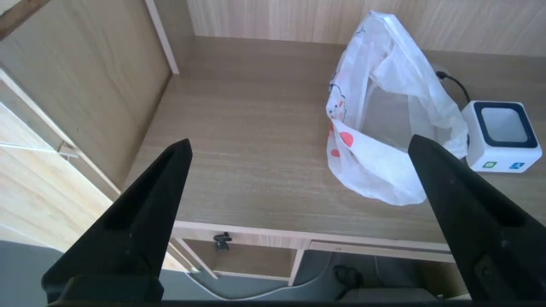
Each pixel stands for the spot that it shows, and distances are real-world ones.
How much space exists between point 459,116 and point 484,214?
46.2 cm

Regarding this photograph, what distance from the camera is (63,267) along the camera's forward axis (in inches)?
2.66

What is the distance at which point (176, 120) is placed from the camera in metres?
0.522

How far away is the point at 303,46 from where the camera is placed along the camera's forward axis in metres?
0.652

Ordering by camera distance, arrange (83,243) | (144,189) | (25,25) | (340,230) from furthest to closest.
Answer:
(340,230) → (25,25) → (144,189) → (83,243)

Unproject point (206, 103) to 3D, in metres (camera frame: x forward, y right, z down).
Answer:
(0.548, -0.123, -0.105)

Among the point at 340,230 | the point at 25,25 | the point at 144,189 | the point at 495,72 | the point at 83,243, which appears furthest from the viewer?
the point at 495,72

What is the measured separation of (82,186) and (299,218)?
13.23 inches

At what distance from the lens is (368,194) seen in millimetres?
405

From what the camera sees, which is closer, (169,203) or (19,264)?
(169,203)

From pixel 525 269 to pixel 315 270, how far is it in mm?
1025

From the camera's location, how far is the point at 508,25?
0.579 meters

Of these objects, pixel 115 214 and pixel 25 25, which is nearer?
pixel 115 214

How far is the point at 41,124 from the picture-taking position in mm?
328

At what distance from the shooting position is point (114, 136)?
448mm

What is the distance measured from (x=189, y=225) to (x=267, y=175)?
14.0 cm

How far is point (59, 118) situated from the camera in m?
0.344

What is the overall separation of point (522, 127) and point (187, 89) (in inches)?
22.97

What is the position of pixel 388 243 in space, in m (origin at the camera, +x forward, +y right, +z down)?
(0.407, 0.168, 0.122)

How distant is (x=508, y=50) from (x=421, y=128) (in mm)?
341

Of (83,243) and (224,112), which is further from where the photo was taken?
(224,112)

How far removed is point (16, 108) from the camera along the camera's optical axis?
30.0 cm

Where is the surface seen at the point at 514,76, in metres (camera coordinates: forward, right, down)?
(0.603, 0.518, -0.175)
